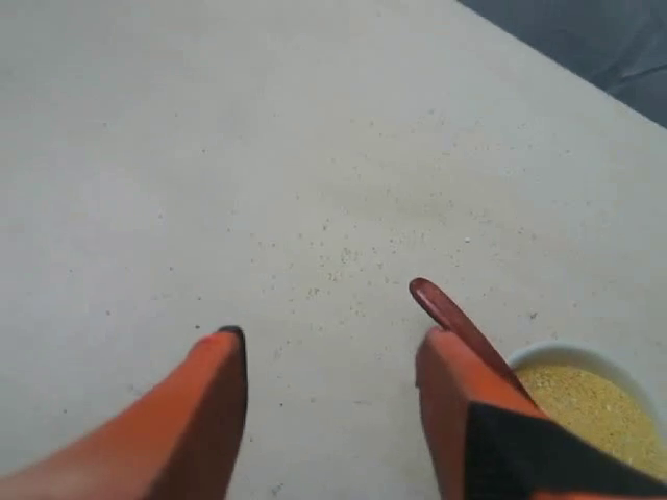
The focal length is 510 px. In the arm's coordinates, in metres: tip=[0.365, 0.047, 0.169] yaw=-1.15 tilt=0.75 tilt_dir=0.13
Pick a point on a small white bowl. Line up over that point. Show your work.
Small white bowl: at (554, 351)
Where the gripper would land: (247, 396)
Offset right in the picture ≈ 0.164 m
Offset up in the picture ≈ 0.025 m
Picture right, in the arm's axes = (cos(yaw), sin(yaw)) = (cos(-1.15), sin(-1.15)) = (0.408, -0.913)
Picture up, in the arm's axes = (-sin(yaw), cos(yaw)) = (0.913, 0.408)
Move = offset right × picture right + offset up × picture up = 0.164 × (0.408, -0.913) + 0.025 × (0.913, 0.408) = (0.090, -0.140) m
Target = tip + move = (0.365, 0.047) + (0.090, -0.140) = (0.455, -0.093) m
Length of the move = √(0.090² + (-0.140)²) = 0.166 m
Lined up before moving (within 0.02 m)? 0.166 ≥ 0.02, so no
